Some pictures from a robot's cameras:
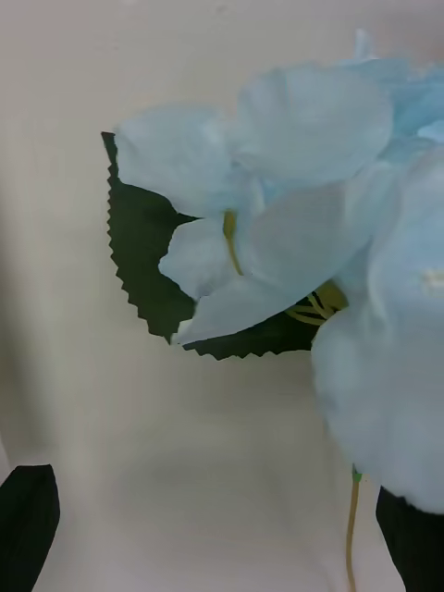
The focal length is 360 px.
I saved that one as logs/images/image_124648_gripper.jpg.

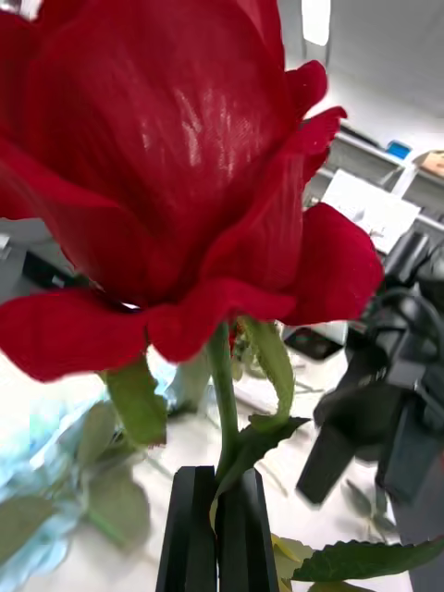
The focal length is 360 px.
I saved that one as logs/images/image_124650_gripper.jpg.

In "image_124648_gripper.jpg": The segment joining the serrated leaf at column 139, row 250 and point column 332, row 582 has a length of 0.211 metres.
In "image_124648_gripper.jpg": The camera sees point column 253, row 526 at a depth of 0.187 metres.
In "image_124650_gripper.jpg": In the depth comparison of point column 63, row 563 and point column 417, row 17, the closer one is point column 63, row 563.
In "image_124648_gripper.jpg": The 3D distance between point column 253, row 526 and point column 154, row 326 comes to 0.120 metres.
